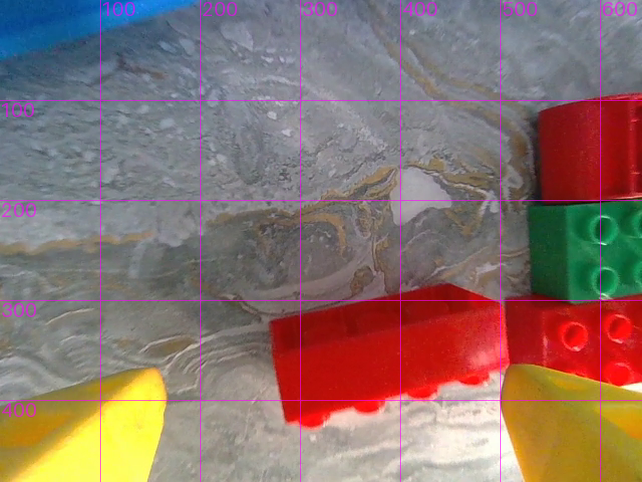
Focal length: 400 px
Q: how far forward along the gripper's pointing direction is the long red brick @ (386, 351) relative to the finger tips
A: 0.5 in
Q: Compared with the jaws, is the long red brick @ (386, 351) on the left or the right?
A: right
